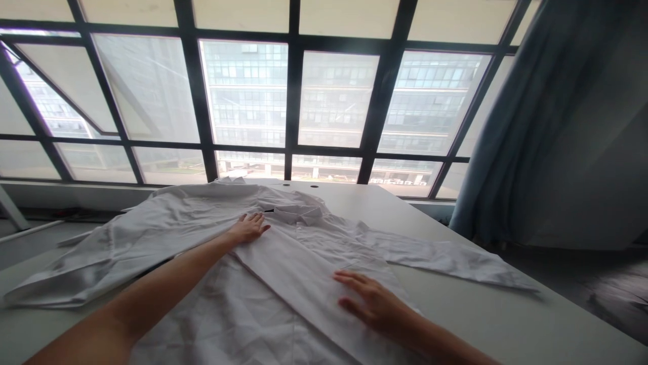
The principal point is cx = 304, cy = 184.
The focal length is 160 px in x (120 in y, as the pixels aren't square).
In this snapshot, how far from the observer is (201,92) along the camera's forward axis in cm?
140.1

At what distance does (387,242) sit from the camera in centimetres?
51.5

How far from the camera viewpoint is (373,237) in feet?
1.757

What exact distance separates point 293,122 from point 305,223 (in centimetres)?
129.6

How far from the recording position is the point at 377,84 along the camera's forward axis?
1425 millimetres

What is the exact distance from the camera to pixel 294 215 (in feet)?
2.043

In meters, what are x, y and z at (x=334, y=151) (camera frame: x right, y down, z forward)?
(0.299, -0.429, 1.608)

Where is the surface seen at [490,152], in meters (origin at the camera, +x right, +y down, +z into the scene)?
(1.658, -0.371, 1.444)

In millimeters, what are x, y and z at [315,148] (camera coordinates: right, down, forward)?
(103, -450, 1556)

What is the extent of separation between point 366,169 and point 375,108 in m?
0.741

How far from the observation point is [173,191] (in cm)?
71.9

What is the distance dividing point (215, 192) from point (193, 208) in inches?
5.38

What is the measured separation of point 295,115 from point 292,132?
0.653ft

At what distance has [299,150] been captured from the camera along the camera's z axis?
1.536 metres

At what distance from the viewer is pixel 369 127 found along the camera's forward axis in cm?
151.0

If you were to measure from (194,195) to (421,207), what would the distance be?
219.5cm

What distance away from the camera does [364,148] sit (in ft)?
5.279

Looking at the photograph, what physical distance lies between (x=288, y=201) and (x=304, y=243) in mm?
274
